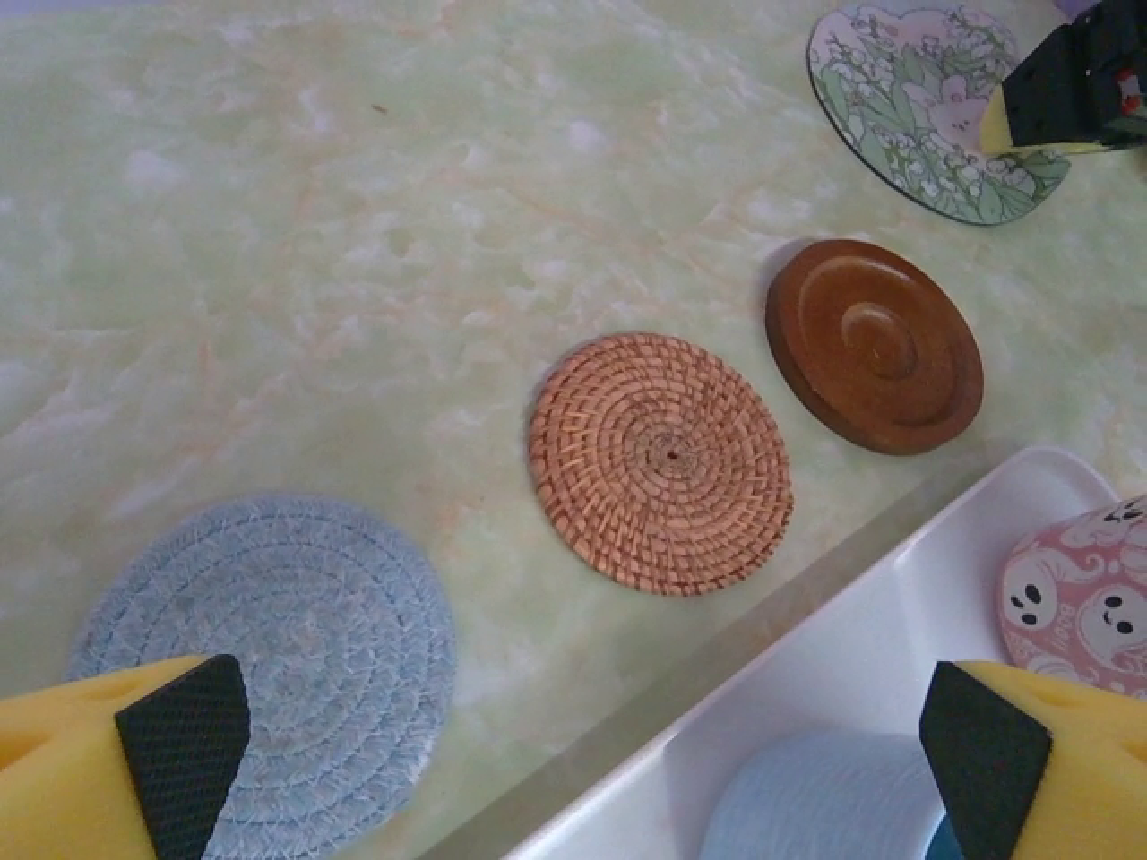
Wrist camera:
Query: Does the rattan coaster @ (658,464) measure narrower than 5.6 inches?
a. Yes
b. No
Result: a
Query: Which is it in the photo: is the tray @ (853,667) to the left or to the right of the blue woven coaster @ (328,608)?
a. left
b. right
Result: b
Query: Toward the tray @ (853,667): must the rattan coaster @ (658,464) shift left or right in the frame?
a. left
b. right
Result: b
Query: Pretend the robot grabs the wooden coaster @ (870,341) and brings it to the rattan coaster @ (658,464). Does the gripper carry it left or right in the frame?
a. left
b. right
Result: a
Query: Against the blue woven coaster @ (328,608), is the wooden coaster @ (870,341) nearer to or farther from the camera? Pick closer or farther.
a. farther
b. closer
Result: a
Query: If the robot picked up the rattan coaster @ (658,464), which way would it have to carry it in the image to reach the tray @ (853,667), down or up?
a. up
b. down
Result: b
Query: Vertical direction only, in the image: which way is the rattan coaster @ (658,464) from the blue woven coaster @ (328,608), up or down?
a. down
b. up
Result: b
Query: To bring the wooden coaster @ (870,341) over to the blue woven coaster @ (328,608), does the robot need to move it down or up in the image?
a. up
b. down
Result: b
